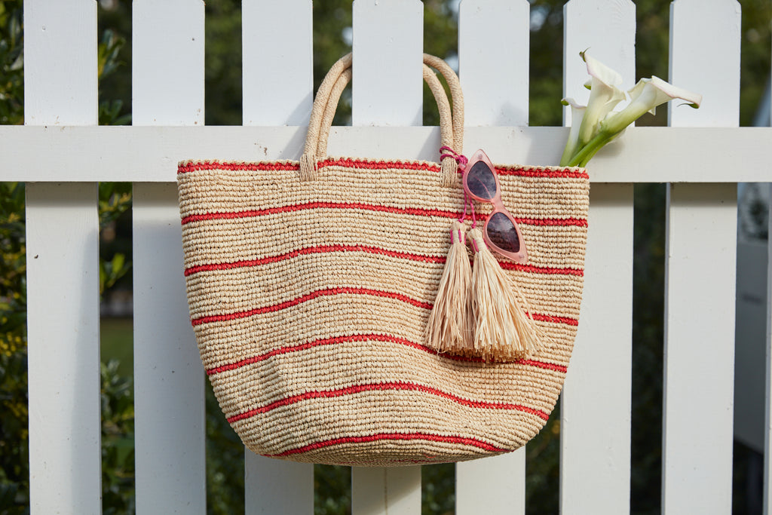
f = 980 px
Work out how long the pink sunglasses is. In cm, please.
14.0 cm
The braided handle at column 339, row 86 less wide than 12 cm? Answer yes or no.
no
What is the depth value of the raffia tassel at column 453, row 301? In cm, please.
115.0 cm
